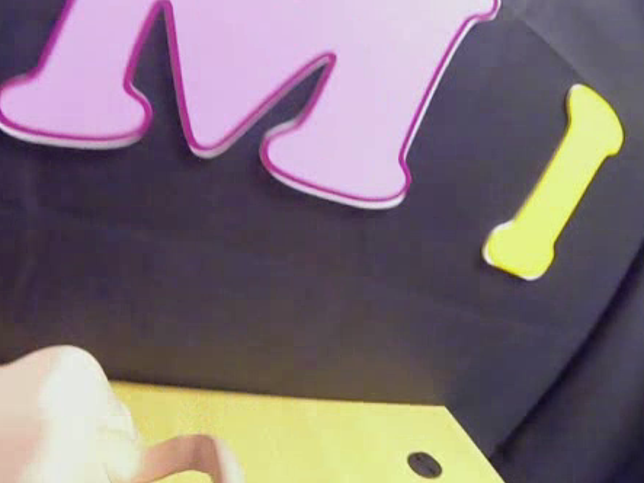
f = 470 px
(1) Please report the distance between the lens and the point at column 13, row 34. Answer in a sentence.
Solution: The camera sees the point at column 13, row 34 at a depth of 9.8 inches.
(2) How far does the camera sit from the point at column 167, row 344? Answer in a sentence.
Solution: The point at column 167, row 344 appears at a camera distance of 18.5 inches.
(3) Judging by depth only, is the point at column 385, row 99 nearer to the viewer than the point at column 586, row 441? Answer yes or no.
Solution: Yes
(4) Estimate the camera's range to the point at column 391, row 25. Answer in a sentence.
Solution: The camera sees the point at column 391, row 25 at a depth of 14.0 inches.
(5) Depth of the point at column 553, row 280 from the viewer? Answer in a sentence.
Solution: By my estimate, the point at column 553, row 280 is 24.6 inches from the camera.
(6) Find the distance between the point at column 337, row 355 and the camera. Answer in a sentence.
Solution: Seen from the camera, the point at column 337, row 355 lies at a depth of 22.2 inches.
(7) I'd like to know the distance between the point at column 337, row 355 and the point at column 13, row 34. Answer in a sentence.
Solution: From the point at column 337, row 355 to the point at column 13, row 34 it is 20.4 inches.
